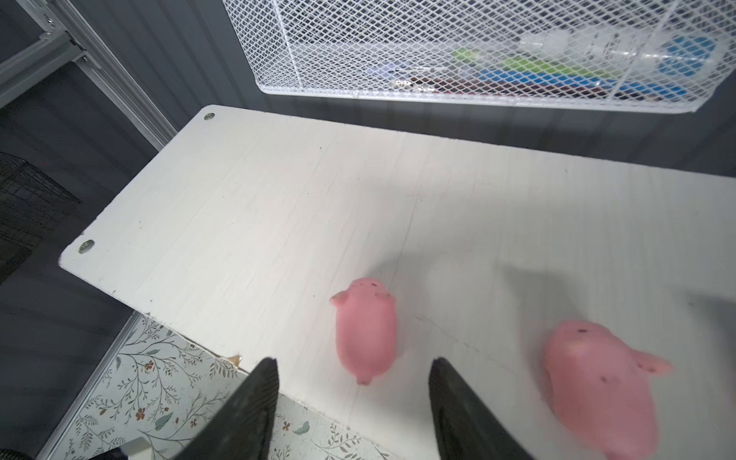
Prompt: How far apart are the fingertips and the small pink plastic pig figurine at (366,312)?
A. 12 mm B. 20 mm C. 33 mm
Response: C. 33 mm

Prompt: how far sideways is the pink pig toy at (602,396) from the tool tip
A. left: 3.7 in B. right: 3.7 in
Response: B. right: 3.7 in

